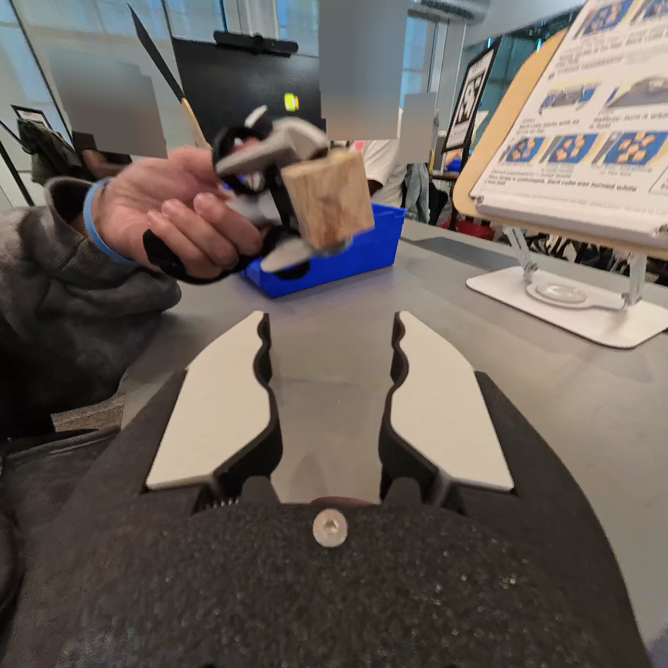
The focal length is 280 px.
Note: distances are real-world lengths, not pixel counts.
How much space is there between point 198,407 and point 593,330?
443mm

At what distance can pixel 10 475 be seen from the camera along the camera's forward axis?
26.4cm

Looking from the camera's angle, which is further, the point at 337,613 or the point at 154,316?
the point at 154,316

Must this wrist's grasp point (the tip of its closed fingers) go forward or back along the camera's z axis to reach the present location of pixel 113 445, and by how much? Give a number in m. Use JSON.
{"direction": "back", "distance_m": 0.077}

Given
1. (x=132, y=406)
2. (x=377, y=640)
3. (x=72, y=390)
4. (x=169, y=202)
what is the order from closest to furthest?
(x=377, y=640), (x=169, y=202), (x=132, y=406), (x=72, y=390)

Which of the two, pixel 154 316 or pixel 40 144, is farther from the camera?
pixel 40 144

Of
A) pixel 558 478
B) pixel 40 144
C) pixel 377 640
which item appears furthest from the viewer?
pixel 40 144

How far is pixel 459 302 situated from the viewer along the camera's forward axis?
423 millimetres

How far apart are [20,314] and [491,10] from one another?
7.010 meters

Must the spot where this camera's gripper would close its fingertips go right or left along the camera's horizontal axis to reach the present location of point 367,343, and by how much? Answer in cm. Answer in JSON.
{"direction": "right", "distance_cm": 4.1}

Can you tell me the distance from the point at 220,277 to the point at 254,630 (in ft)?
0.824

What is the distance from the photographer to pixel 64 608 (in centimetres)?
4.3

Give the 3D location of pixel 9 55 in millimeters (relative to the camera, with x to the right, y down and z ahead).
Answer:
(-3650, -3134, 3149)

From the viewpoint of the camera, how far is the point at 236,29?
3701 millimetres

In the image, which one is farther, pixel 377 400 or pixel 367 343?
pixel 367 343

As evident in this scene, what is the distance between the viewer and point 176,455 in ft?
0.212

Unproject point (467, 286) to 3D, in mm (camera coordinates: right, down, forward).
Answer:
(223, -79, 469)

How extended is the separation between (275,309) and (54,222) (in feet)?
0.781

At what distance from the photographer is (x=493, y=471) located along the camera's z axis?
62 mm

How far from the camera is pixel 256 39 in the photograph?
2.951 metres

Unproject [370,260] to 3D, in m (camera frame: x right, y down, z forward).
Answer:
(0.067, -0.135, 0.518)

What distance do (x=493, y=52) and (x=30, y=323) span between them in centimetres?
140.4

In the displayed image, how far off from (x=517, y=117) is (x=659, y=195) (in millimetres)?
215

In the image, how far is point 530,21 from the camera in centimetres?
398.0

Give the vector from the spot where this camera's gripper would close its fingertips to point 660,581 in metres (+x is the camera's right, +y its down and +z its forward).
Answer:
(0.172, 0.140, 0.004)

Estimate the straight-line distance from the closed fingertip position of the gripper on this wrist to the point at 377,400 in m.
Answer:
0.142

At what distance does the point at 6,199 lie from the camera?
3.510 m
